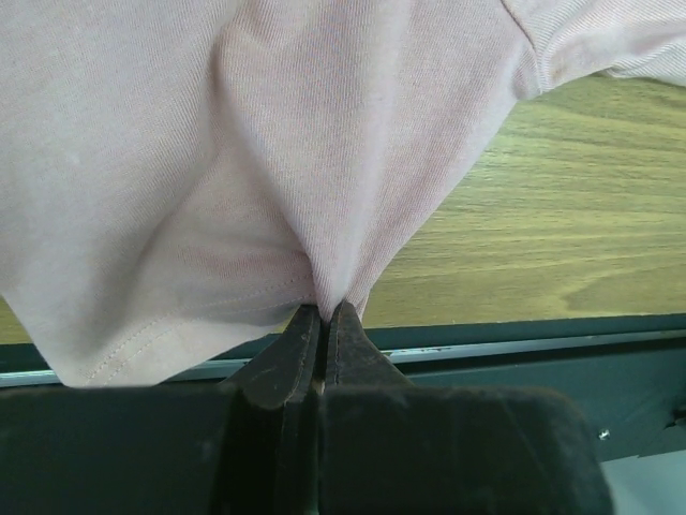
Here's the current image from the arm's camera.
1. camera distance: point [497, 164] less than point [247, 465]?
No.
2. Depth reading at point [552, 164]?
~163 mm.
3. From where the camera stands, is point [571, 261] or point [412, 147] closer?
Point [412, 147].
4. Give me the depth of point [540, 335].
~227 mm.
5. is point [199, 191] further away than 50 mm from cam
Yes.
